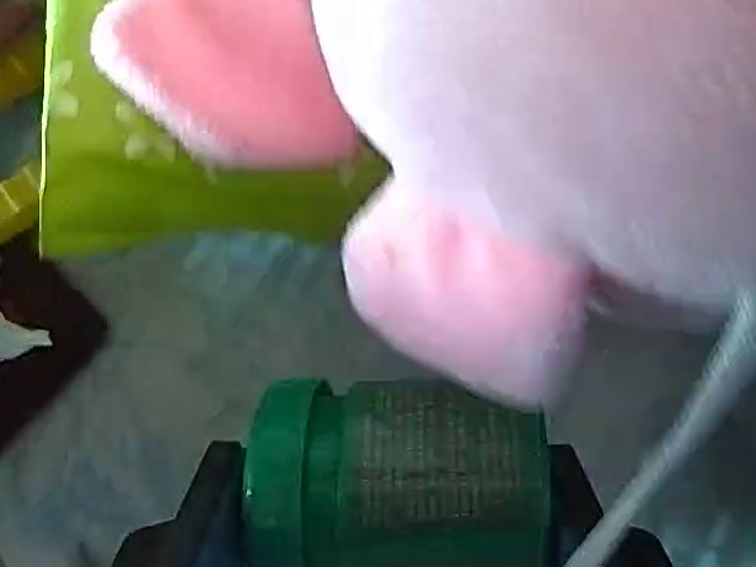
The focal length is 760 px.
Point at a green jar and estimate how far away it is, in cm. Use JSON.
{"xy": [390, 503], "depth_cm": 9.7}
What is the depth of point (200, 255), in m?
0.170
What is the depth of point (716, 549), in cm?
12.3
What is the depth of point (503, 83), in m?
0.062
